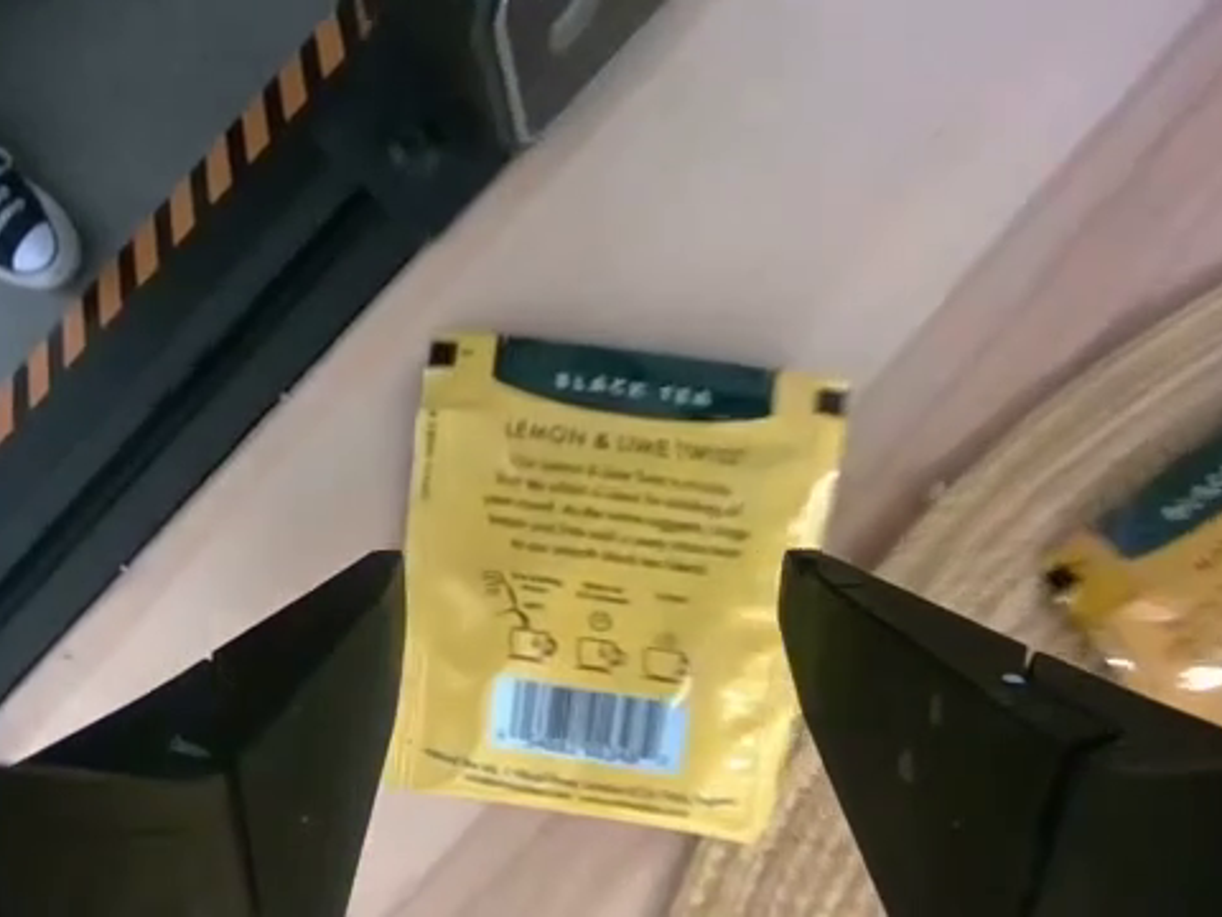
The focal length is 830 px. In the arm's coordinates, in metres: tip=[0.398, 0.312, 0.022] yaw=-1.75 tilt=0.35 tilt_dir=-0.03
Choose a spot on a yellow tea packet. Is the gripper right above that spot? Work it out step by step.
Yellow tea packet: at (1202, 584)
Going straight down, the gripper lands at: (605, 572)
Error right in the image ≈ 0.094 m
Error up in the image ≈ 0.000 m
Image right, in the arm's axes = (cos(yaw), sin(yaw)) = (cos(-1.75), sin(-1.75)) = (-0.178, -0.984)
Image up, in the arm's axes = (-sin(yaw), cos(yaw)) = (0.984, -0.178)
Move = error right · image right + error up · image up = 0.094 · (-0.178, -0.984) + 0.000 · (0.984, -0.178) = (-0.017, -0.092) m
Goal = tip + move = (0.398, 0.312) + (-0.017, -0.092) = (0.381, 0.220) m
Length of the move = √((-0.017)² + (-0.092)²) = 0.094 m
Lined up (within 0.02 m)? 0.094 ≥ 0.02, so no
